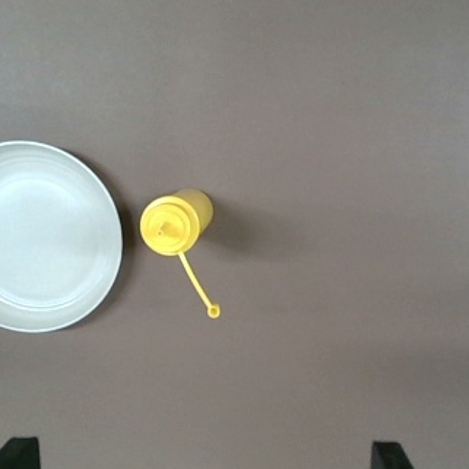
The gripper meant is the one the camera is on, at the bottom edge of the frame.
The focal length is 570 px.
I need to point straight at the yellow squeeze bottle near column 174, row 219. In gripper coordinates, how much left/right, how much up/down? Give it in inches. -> 1.7 inches to the left, 1.9 inches up
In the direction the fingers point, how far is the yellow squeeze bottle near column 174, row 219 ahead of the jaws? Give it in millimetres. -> 282 millimetres
